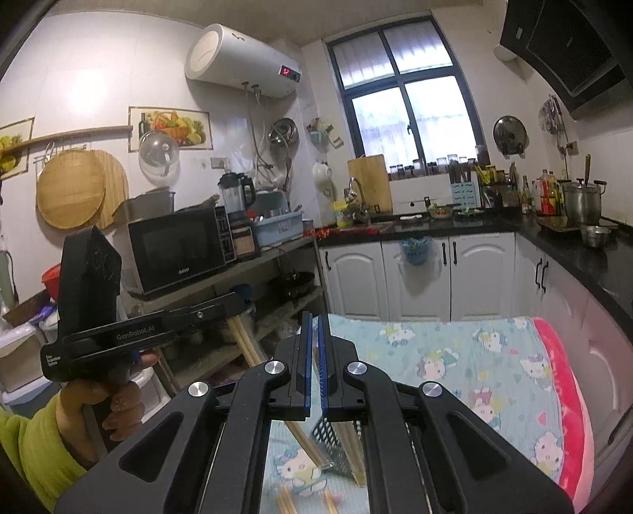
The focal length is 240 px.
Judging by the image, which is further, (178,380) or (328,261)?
(328,261)

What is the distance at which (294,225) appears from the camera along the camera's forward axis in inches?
60.01

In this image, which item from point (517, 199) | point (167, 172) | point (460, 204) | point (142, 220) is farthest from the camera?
point (460, 204)

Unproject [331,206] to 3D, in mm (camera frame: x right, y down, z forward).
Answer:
(146, -446, 2027)

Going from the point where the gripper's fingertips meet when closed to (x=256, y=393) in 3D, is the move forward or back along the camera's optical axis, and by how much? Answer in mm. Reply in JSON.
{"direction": "back", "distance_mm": 63}

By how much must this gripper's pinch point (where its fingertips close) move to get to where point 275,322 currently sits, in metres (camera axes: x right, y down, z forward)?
(-0.209, 0.298, 1.129)

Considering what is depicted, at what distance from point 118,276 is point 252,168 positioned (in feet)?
5.343

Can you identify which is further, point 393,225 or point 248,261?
point 393,225

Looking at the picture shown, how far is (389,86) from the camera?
167.1 centimetres

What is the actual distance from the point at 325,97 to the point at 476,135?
1345 mm

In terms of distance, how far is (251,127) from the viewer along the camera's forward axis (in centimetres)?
160.8

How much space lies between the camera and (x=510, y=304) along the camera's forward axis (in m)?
1.077

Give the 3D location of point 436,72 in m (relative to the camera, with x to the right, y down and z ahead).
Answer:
(1.035, -1.587, 1.402)

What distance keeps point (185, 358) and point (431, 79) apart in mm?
2605

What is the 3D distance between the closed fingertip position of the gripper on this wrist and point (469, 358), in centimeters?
53.1

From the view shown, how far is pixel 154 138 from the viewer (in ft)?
3.196

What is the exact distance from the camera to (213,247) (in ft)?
3.125

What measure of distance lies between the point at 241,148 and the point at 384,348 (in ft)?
5.123

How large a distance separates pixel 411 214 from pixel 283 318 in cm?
125.7

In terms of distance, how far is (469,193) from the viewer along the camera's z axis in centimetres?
148.9

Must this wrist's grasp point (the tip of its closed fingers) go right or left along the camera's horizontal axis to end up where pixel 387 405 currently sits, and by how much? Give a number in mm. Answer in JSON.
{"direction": "right", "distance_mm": 21}

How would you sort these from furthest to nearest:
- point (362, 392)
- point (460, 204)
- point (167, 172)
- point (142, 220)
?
point (460, 204) → point (167, 172) → point (142, 220) → point (362, 392)

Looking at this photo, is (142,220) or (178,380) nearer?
(142,220)

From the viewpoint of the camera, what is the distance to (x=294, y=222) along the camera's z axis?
152.3 centimetres

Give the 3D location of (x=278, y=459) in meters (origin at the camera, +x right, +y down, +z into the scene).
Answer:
(-0.064, 0.358, 0.323)

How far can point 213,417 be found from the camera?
6.1 centimetres

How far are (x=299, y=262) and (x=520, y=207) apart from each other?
1.667 m
